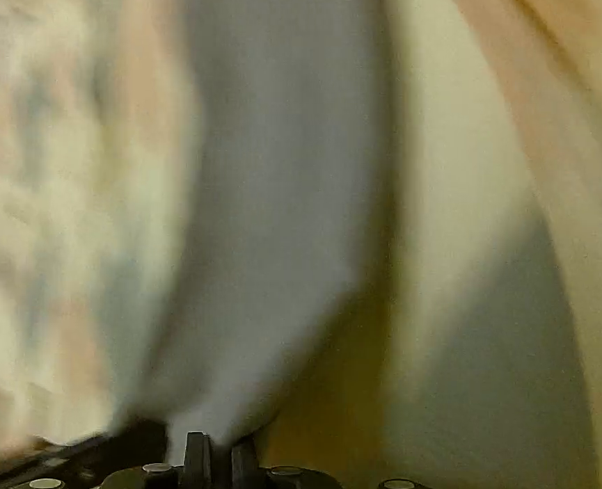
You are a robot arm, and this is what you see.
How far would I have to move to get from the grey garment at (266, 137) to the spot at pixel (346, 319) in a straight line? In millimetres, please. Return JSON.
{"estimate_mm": 81}
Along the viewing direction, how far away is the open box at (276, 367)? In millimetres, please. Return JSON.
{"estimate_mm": null}
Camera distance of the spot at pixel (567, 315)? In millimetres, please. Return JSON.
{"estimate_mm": 122}
